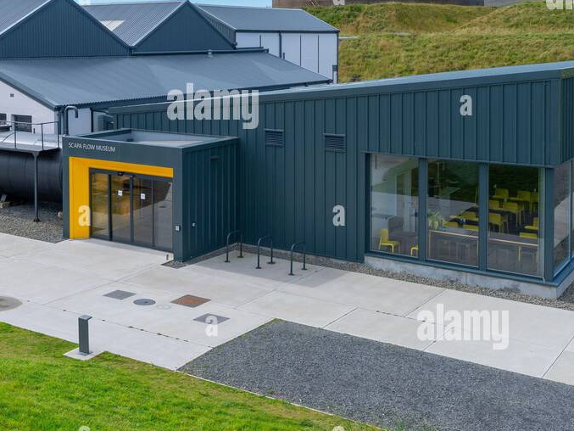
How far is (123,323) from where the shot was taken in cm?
1587

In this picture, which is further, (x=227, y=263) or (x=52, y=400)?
(x=227, y=263)

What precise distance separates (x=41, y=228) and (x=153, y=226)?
437 cm

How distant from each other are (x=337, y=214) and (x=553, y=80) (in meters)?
5.97

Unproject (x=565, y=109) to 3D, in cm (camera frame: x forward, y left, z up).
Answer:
(1773, -586, 226)

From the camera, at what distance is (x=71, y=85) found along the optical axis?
29.8m

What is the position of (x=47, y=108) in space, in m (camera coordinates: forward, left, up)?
(27.00, 8.16, 3.63)

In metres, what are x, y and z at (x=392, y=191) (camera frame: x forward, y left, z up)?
(19.77, -2.49, 0.59)

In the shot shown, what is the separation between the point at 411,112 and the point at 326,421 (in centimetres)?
913

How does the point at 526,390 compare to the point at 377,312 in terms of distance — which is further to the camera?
the point at 377,312

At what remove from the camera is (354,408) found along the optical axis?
12.6 meters

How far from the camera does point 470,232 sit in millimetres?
18927

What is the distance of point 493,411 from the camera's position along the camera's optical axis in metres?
12.6

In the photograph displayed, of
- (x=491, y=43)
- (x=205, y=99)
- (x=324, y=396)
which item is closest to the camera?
(x=324, y=396)

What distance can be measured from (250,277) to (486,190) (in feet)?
18.6

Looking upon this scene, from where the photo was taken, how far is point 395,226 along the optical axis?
19846mm

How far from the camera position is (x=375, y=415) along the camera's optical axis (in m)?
12.4

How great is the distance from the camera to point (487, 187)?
18.4 m

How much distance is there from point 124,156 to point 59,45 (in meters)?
14.7

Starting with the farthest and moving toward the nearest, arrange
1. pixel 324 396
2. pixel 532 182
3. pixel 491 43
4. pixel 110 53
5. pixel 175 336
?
pixel 491 43 → pixel 110 53 → pixel 532 182 → pixel 175 336 → pixel 324 396

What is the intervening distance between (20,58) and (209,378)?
2222 cm

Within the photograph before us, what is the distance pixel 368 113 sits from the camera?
19.6 metres

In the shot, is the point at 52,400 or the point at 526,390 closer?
the point at 52,400
